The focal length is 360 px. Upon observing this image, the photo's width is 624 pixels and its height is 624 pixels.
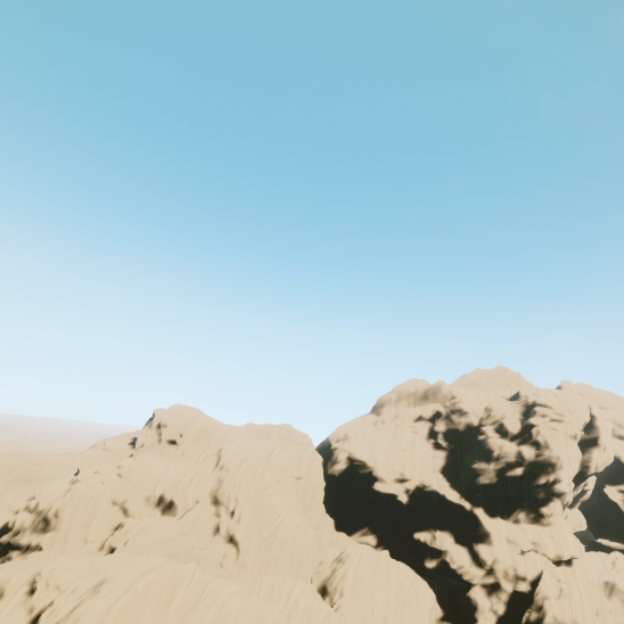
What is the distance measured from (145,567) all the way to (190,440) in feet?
94.1

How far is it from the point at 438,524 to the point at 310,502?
60.6 ft

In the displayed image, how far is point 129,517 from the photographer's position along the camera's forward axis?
4090 centimetres

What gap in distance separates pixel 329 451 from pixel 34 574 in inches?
1701

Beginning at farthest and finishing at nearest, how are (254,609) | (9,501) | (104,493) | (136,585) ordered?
(9,501)
(104,493)
(254,609)
(136,585)

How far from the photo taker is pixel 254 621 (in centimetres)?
2859

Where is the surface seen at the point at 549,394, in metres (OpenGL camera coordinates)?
(36.75, -13.41, -56.75)

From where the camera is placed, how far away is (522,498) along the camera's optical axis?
48.4 metres

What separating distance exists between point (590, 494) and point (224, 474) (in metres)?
58.6

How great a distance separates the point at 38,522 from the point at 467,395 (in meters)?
63.5

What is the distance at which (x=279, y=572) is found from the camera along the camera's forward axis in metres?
38.6

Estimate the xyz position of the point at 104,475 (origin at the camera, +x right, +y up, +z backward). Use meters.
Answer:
(-25.46, -20.44, -43.56)

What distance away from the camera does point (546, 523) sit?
46466mm

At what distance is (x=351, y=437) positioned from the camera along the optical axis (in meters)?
62.0

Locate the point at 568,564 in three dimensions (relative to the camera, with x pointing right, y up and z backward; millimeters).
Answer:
(30873, -30832, -43509)

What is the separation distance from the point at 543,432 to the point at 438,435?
1534cm

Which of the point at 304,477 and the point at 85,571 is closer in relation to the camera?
the point at 85,571

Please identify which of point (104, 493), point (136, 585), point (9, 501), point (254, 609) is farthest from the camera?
point (9, 501)

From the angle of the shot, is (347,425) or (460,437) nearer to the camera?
(460,437)

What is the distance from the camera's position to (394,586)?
142ft

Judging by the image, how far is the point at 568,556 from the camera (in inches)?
1696

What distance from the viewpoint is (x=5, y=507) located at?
168 ft
